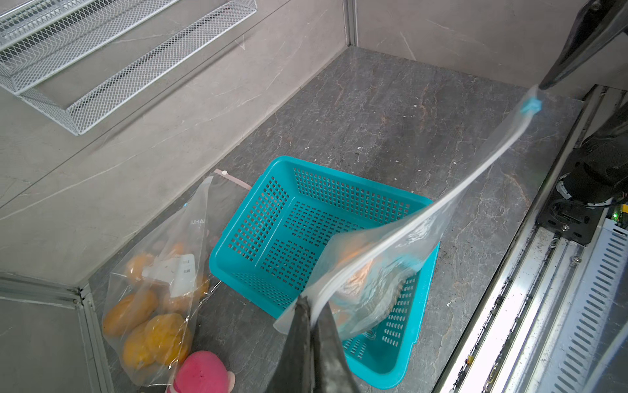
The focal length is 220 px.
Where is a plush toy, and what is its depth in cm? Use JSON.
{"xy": [200, 374], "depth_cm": 35.5}
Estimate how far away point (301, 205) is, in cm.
53.3
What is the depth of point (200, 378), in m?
0.352
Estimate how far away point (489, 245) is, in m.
0.407
